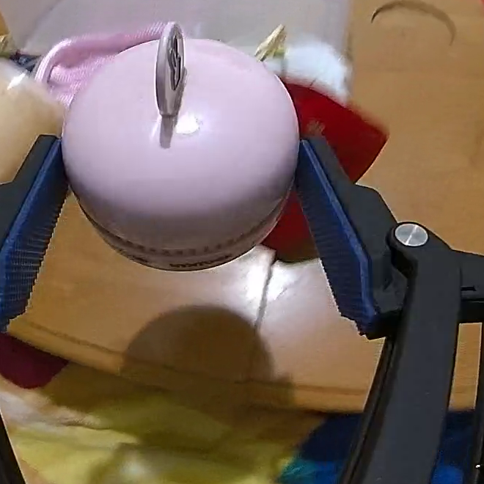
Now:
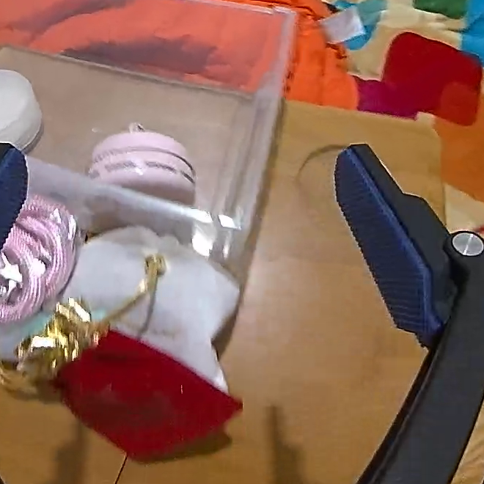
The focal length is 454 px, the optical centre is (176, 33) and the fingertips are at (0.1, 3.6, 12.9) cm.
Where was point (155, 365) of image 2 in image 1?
[302, 94]
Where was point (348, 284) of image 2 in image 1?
[438, 85]
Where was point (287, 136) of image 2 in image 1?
out of view
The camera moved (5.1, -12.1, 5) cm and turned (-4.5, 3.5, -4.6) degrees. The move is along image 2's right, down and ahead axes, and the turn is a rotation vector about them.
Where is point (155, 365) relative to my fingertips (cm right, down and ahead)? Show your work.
Same point in image 1: (302, 94)
Lens distortion: too large to triangulate
Estimated depth ≈ 14.8 cm
Right of the camera ≈ -0.9 cm
Down from the camera ≈ 13.5 cm
From the fingertips = (right, down, depth) − fingertips = (-0.9, 13.5, 14.8) − (0.1, 3.6, 12.9) = (-1.0, 9.9, 1.9) cm
Is that point where the fingertips would close? no
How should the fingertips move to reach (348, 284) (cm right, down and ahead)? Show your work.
Same point in image 1: (438, 85)
Lens distortion: too large to triangulate
Estimated depth ≈ 22.7 cm
Right of the camera ≈ 10.3 cm
Down from the camera ≈ 15.0 cm
From the fingertips = (right, down, depth) − fingertips = (10.3, 15.0, 22.7) − (0.1, 3.6, 12.9) = (10.2, 11.4, 9.8) cm
Is that point where the fingertips would close? no
